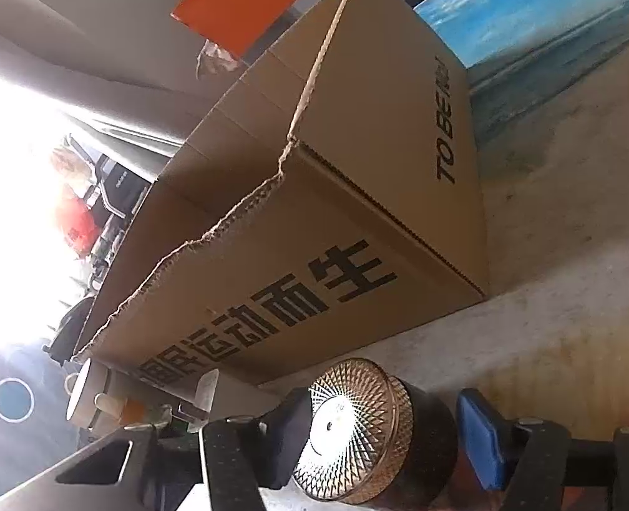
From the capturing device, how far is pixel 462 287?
193mm

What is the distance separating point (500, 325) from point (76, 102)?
56.34 inches

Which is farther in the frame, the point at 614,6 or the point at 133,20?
the point at 133,20

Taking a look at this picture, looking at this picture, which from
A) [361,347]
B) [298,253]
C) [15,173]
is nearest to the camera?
[298,253]

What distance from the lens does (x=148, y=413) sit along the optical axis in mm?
285

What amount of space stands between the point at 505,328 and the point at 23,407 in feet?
8.047

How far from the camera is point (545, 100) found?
0.773 ft

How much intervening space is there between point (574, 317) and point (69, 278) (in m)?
2.615

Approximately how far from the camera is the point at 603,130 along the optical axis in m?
0.190

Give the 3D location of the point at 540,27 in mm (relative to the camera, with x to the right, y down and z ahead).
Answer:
(154, -168, 278)

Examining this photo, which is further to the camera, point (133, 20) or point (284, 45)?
point (133, 20)

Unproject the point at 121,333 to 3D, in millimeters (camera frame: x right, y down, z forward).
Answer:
(-125, 47, 278)

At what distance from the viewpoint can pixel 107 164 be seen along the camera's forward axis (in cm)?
178.6

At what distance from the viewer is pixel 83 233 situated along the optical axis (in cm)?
197.4

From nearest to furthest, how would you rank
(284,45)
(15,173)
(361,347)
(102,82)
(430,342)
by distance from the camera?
(430,342) → (361,347) → (284,45) → (102,82) → (15,173)

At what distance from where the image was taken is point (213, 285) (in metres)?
0.215

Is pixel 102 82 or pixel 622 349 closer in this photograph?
pixel 622 349

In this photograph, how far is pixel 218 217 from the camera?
0.513 m

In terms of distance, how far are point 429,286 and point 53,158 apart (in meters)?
2.728

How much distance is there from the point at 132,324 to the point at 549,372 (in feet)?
0.737

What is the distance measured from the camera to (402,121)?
0.673 ft

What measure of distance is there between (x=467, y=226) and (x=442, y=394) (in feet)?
0.255

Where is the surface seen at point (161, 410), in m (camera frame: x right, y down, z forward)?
(-0.106, 0.101, 0.291)
